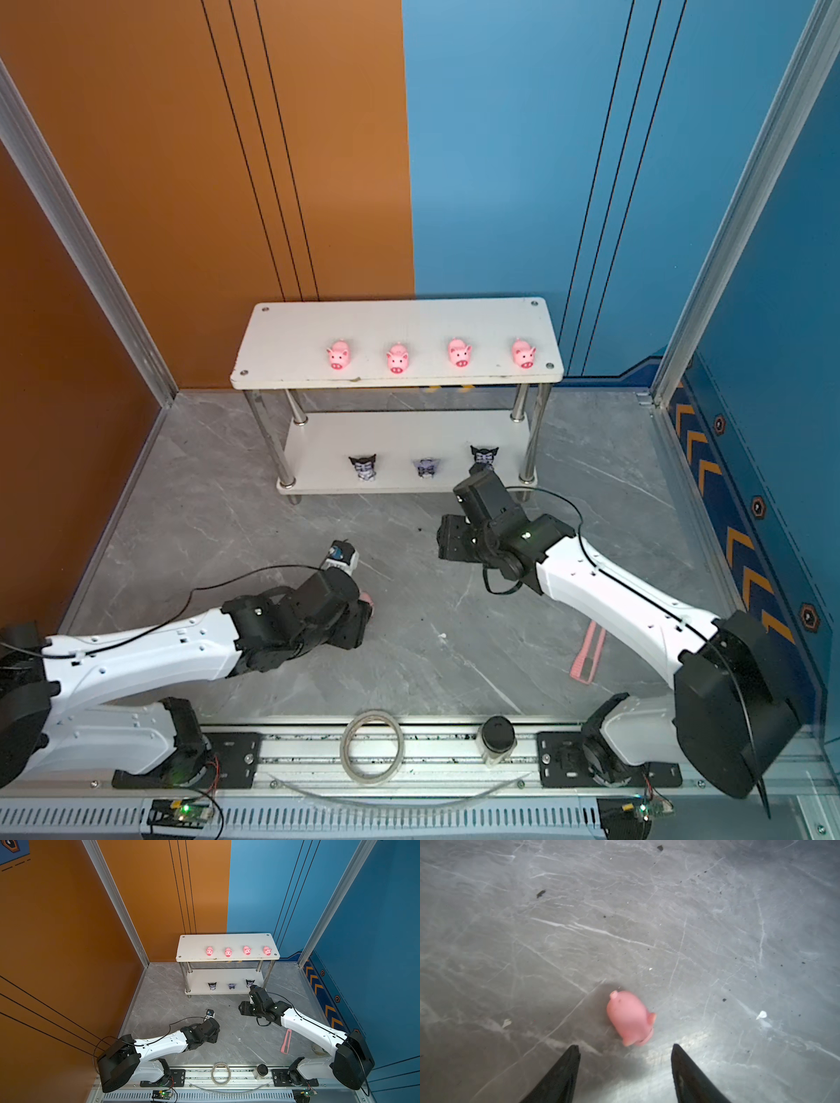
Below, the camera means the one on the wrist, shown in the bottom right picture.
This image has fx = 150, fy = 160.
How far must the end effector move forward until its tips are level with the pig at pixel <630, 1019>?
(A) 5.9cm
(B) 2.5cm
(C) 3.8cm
(B) 2.5cm
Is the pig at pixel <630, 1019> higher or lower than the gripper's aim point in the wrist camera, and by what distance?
0.3cm up
